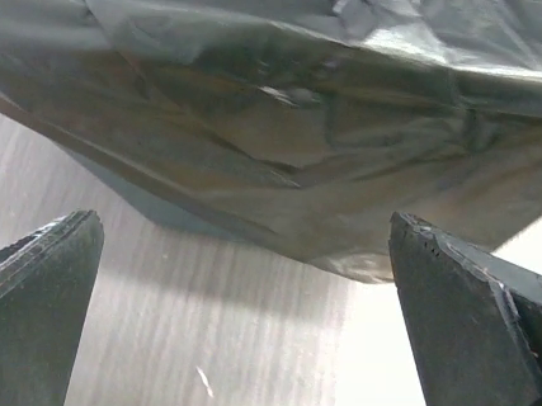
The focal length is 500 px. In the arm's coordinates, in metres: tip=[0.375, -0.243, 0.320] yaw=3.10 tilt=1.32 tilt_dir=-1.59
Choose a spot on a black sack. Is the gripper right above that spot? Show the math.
Black sack: pixel (309, 46)
Spot straight below the gripper: (279, 336)
Gap right in the image ≈ 0.020 m
Gap up in the image ≈ 0.031 m
Image right, in the arm's axes = (cos(yaw), sin(yaw)) = (cos(3.10), sin(3.10)) = (-0.999, 0.042)
Image up, in the arm's axes = (-sin(yaw), cos(yaw)) = (-0.042, -0.999)
Move = gap right × image right + gap up × image up = 0.020 × (-0.999, 0.042) + 0.031 × (-0.042, -0.999) = (-0.021, -0.030) m
Target = tip + move = (0.375, -0.243) + (-0.021, -0.030) = (0.354, -0.273) m
Distance to move = √((-0.021)² + (-0.030)²) = 0.037 m
Lined up (within 0.02 m)? 0.037 ≥ 0.02, so no
